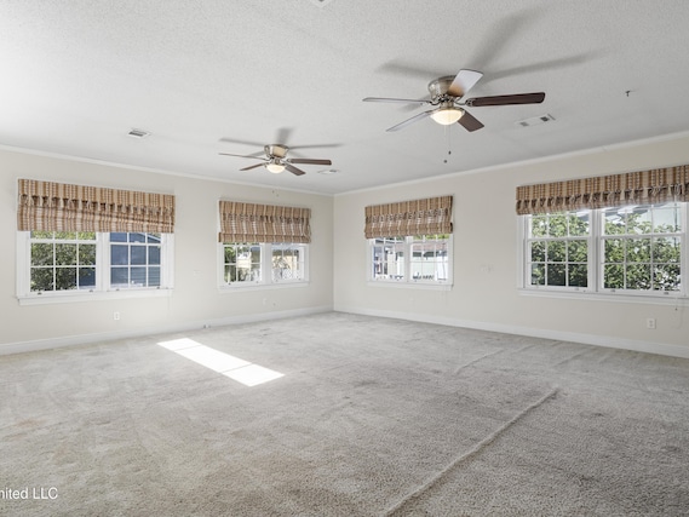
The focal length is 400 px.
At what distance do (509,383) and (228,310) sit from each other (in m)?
4.94

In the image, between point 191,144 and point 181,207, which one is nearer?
point 191,144

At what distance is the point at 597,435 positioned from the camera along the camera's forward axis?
2.78 meters

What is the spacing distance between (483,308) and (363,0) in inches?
211

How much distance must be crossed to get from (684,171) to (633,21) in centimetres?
322

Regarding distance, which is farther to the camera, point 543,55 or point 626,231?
point 626,231

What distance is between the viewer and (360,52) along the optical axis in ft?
9.25

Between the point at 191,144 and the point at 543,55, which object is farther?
the point at 191,144

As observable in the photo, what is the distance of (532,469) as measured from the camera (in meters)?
2.34

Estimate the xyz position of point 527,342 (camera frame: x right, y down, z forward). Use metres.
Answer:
(2.58, 1.18, 5.65)

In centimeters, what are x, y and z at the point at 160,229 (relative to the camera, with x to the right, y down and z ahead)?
(-293, -46, 626)

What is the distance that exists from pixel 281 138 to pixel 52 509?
3911 mm

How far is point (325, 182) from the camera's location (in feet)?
24.3

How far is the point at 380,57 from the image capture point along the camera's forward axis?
2.89 meters

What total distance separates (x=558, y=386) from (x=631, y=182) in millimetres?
3057

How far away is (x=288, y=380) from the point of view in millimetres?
3938

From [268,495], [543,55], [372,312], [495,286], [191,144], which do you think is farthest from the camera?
[372,312]

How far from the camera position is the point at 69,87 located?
3299mm

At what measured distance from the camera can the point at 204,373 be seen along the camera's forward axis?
13.7 ft

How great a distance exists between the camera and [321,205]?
8.64 meters

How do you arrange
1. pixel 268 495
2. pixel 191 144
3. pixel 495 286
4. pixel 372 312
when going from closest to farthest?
pixel 268 495 < pixel 191 144 < pixel 495 286 < pixel 372 312

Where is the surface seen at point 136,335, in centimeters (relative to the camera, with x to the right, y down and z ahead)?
(-319, 119, 602)

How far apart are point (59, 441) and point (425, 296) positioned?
19.1 ft
